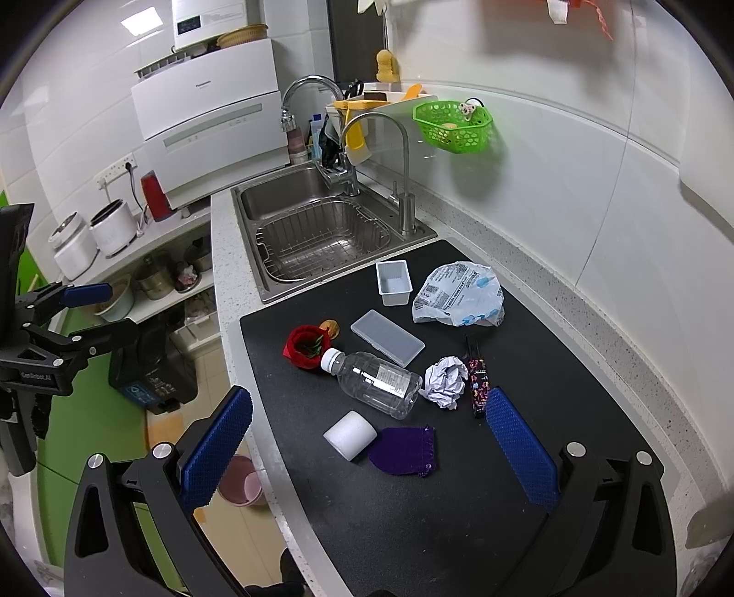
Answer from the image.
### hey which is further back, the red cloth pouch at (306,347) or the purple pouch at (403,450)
red cloth pouch

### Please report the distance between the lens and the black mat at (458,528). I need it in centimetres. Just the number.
23

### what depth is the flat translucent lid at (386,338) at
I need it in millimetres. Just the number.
416

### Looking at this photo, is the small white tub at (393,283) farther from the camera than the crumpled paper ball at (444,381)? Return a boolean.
true

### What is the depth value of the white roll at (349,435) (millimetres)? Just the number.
289

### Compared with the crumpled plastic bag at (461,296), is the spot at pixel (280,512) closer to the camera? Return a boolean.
true

